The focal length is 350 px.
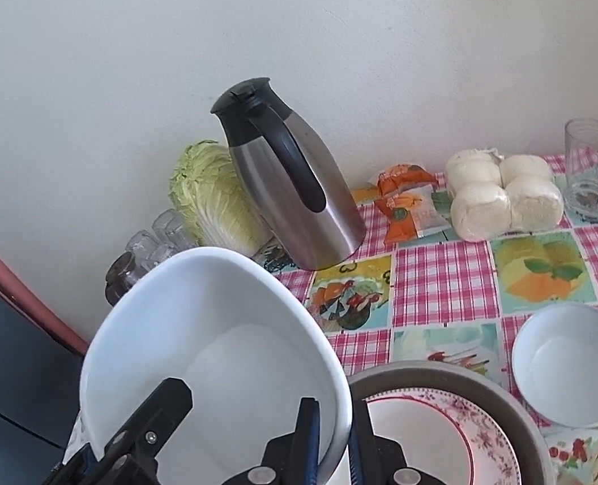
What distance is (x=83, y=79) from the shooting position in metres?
0.574

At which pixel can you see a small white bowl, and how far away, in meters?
(572, 364), 0.220 meters

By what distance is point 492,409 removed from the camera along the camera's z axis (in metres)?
0.209

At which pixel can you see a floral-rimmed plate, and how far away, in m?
[435, 463], 0.216 m

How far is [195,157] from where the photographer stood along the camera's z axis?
0.498 meters

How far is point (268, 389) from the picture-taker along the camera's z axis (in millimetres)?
147

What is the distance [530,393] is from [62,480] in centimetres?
32.5

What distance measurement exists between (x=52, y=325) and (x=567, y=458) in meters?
1.803

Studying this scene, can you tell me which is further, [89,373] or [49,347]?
[49,347]

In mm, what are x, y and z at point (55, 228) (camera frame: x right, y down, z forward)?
(-768, -91, 906)

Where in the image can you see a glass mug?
[592, 169]

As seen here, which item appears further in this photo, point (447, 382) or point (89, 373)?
point (447, 382)

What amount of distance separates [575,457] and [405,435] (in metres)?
0.160

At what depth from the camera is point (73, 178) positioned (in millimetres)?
760

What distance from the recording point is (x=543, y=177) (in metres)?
0.342

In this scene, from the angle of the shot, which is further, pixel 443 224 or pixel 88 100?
pixel 88 100

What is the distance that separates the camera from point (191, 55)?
0.528 m

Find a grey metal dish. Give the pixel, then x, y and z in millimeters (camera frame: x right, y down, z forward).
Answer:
(526,429), at (162, 125, 180)

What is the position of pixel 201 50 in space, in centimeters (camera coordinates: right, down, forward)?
(-16.9, -34.0, 52.0)

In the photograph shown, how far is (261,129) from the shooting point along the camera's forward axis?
0.356m

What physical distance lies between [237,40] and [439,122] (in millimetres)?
356
